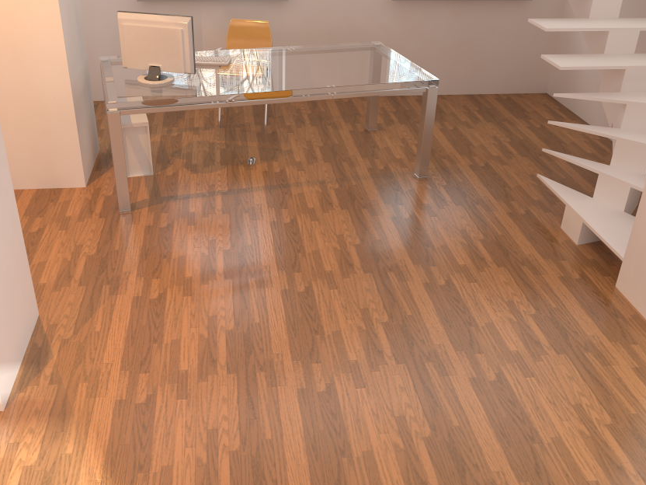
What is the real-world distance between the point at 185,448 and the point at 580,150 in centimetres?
428

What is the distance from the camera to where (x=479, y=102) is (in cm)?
674

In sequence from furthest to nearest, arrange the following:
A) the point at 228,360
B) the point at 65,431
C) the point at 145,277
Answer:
the point at 145,277 → the point at 228,360 → the point at 65,431

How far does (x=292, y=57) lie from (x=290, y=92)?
783 mm

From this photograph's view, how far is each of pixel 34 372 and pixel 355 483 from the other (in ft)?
5.12

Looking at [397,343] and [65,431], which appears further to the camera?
[397,343]

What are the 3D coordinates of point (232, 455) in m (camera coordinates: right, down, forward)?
(-0.36, 0.85, 2.76)

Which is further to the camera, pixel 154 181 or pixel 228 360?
pixel 154 181

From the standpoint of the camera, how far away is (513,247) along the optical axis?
14.1ft

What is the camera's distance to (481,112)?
21.3 ft

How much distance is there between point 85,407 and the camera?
295cm

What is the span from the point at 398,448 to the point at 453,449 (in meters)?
0.22

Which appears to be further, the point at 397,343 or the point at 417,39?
the point at 417,39

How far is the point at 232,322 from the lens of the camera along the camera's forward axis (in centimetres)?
352

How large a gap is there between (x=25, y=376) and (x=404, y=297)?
6.39ft

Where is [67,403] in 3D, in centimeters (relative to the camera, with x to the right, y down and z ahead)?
(-111, 70, 297)

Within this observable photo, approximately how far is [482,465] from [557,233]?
2133mm

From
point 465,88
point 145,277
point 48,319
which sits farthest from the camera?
point 465,88

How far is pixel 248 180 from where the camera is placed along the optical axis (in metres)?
5.01

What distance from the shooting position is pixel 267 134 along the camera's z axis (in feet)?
19.1

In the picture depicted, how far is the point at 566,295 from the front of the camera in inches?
152

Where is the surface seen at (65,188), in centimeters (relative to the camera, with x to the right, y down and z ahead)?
(-182, -38, 479)

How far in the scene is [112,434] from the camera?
9.27ft
